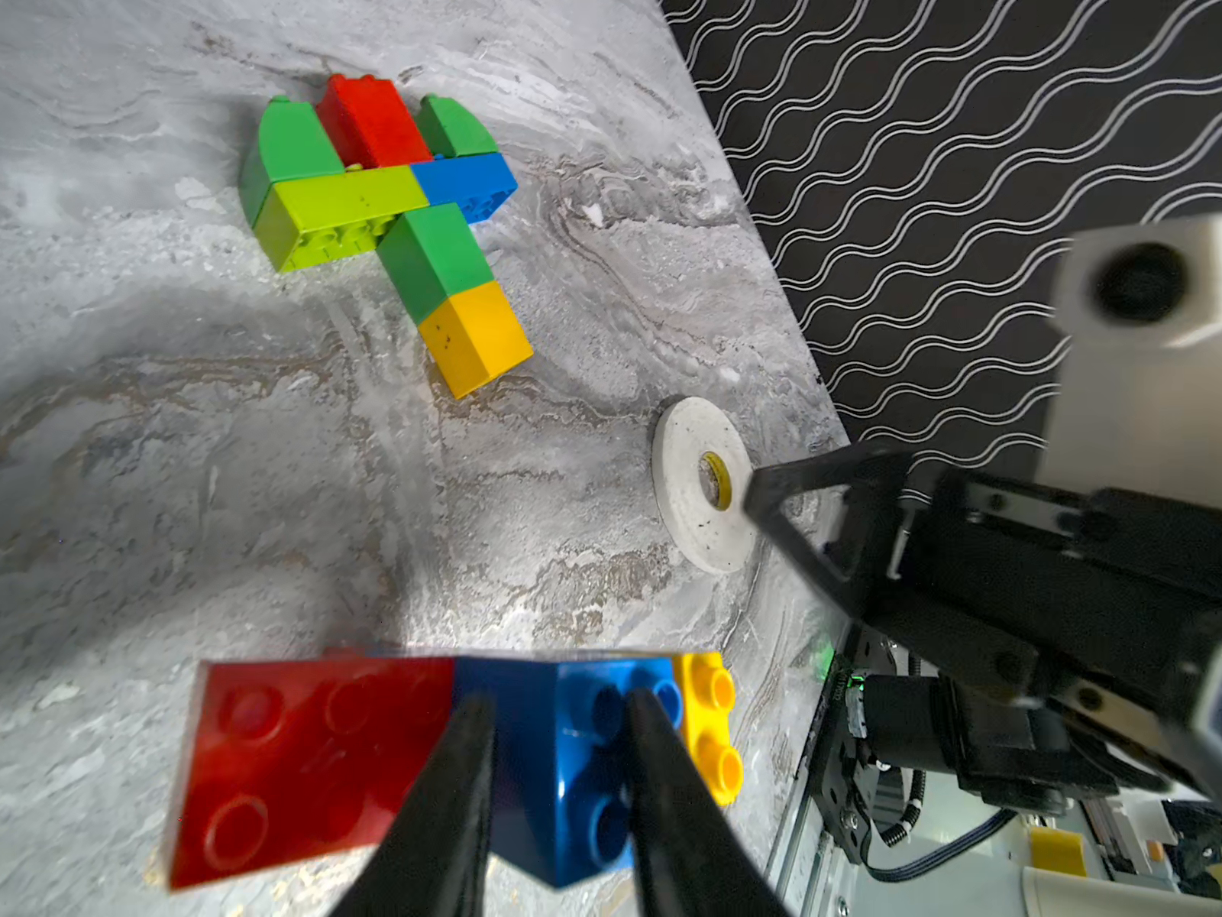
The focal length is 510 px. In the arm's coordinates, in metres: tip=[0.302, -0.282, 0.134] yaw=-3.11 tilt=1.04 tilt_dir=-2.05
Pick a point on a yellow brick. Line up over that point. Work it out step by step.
Yellow brick: at (708, 722)
Going straight down, the gripper lands at: (561, 724)
Error right in the picture ~ 0.046 m
Error up in the picture ~ -0.003 m
Picture right, in the arm's axes = (cos(yaw), sin(yaw)) = (cos(-3.11), sin(-3.11)) = (-1.000, -0.032)
Picture up, in the arm's axes = (-sin(yaw), cos(yaw)) = (0.032, -1.000)
Move = error right * picture right + error up * picture up = 0.046 * (-1.000, -0.032) + (-0.003) * (0.032, -1.000) = (-0.046, 0.002) m
Target = tip + move = (0.302, -0.282) + (-0.046, 0.002) = (0.256, -0.280) m
Distance to move = sqrt((-0.046)**2 + 0.002**2) = 0.046 m
Already lined up (within 0.02 m)? 0.046 >= 0.02, so no
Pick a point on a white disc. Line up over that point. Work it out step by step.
White disc: at (701, 484)
Going straight down, the gripper lands at: (561, 724)
Error right in the picture ~ 0.238 m
Error up in the picture ~ 0.118 m
Picture right, in the arm's axes = (cos(yaw), sin(yaw)) = (cos(-3.11), sin(-3.11)) = (-1.000, -0.032)
Picture up, in the arm's axes = (-sin(yaw), cos(yaw)) = (0.032, -1.000)
Move = error right * picture right + error up * picture up = 0.238 * (-1.000, -0.032) + 0.118 * (0.032, -1.000) = (-0.234, -0.126) m
Target = tip + move = (0.302, -0.282) + (-0.234, -0.126) = (0.068, -0.408) m
Distance to move = sqrt((-0.234)**2 + (-0.126)**2) = 0.266 m
Already lined up (within 0.02 m)? 0.266 >= 0.02, so no
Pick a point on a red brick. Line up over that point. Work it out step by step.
Red brick: at (308, 762)
Going straight down, the gripper lands at: (561, 724)
Error right in the picture ~ -0.034 m
Error up in the picture ~ -0.006 m
Picture right, in the arm's axes = (cos(yaw), sin(yaw)) = (cos(-3.11), sin(-3.11)) = (-1.000, -0.032)
Picture up, in the arm's axes = (-sin(yaw), cos(yaw)) = (0.032, -1.000)
Move = error right * picture right + error up * picture up = -0.034 * (-1.000, -0.032) + (-0.006) * (0.032, -1.000) = (0.034, 0.007) m
Target = tip + move = (0.302, -0.282) + (0.034, 0.007) = (0.336, -0.275) m
Distance to move = sqrt(0.034**2 + 0.007**2) = 0.035 m
Already lined up (within 0.02 m)? 0.035 >= 0.02, so no
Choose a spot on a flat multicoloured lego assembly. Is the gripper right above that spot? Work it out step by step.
Flat multicoloured lego assembly: at (388, 215)
Going straight down, the gripper lands at: (561, 724)
Error right in the picture ~ -0.014 m
Error up in the picture ~ 0.177 m
Picture right, in the arm's axes = (cos(yaw), sin(yaw)) = (cos(-3.11), sin(-3.11)) = (-1.000, -0.032)
Picture up, in the arm's axes = (-sin(yaw), cos(yaw)) = (0.032, -1.000)
Move = error right * picture right + error up * picture up = -0.014 * (-1.000, -0.032) + 0.177 * (0.032, -1.000) = (0.020, -0.177) m
Target = tip + move = (0.302, -0.282) + (0.020, -0.177) = (0.322, -0.459) m
Distance to move = sqrt(0.020**2 + (-0.177)**2) = 0.178 m
Lined up (within 0.02 m)? 0.178 >= 0.02, so no
